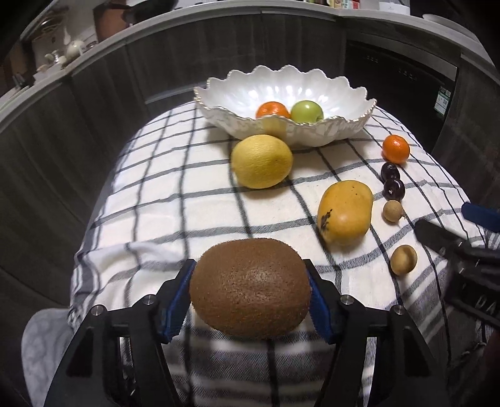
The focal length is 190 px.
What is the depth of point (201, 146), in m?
0.265
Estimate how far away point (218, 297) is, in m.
0.075
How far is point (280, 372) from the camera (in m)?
0.096
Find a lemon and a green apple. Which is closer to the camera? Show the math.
Lemon: pixel (261, 160), depth ≈ 16.5 cm
Green apple: pixel (304, 110), depth ≈ 22.2 cm
Compare the depths: 16.5 < 22.2
Closer to the camera: lemon
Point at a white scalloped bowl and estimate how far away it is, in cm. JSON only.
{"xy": [230, 102], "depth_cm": 31.3}
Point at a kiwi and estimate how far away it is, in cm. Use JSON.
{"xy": [249, 287], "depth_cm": 7.5}
